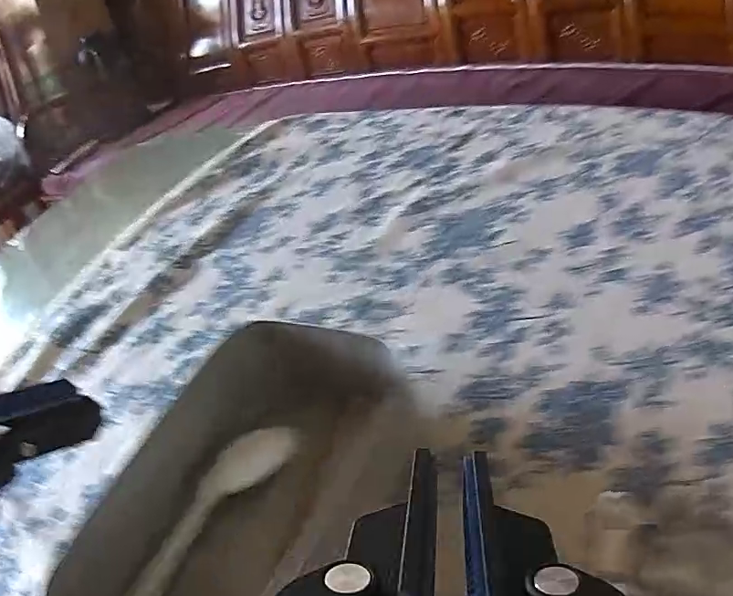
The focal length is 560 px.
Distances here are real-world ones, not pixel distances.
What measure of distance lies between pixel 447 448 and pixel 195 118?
1489mm

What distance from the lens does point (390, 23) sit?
134.1cm

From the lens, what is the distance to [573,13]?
1.086m

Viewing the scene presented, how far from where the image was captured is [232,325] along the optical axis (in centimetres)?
43.2

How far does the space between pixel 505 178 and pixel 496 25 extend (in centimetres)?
89.4

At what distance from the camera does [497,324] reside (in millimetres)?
350

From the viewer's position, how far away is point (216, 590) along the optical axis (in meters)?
0.250

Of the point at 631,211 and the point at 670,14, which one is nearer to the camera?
the point at 631,211

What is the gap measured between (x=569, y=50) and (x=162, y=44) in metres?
1.428

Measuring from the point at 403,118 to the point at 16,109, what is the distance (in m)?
1.682

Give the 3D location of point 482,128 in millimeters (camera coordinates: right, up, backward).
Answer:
(127, 195, -611)

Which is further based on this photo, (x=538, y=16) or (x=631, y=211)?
(x=538, y=16)

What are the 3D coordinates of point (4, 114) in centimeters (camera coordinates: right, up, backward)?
(-135.5, 68.0, -168.1)

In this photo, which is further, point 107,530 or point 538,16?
point 538,16

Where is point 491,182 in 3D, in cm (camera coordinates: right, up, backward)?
(11.3, 10.7, -50.2)

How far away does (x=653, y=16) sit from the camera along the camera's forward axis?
3.256 feet

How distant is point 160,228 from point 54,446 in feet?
1.581

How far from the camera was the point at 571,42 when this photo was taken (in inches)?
44.19

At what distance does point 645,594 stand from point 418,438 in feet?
0.461

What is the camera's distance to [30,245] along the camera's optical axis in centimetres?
77.9

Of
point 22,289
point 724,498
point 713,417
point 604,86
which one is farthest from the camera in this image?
point 604,86

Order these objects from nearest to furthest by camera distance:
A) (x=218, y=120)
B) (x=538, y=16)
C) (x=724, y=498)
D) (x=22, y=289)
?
(x=724, y=498), (x=22, y=289), (x=538, y=16), (x=218, y=120)

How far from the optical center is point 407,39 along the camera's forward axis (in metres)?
1.338
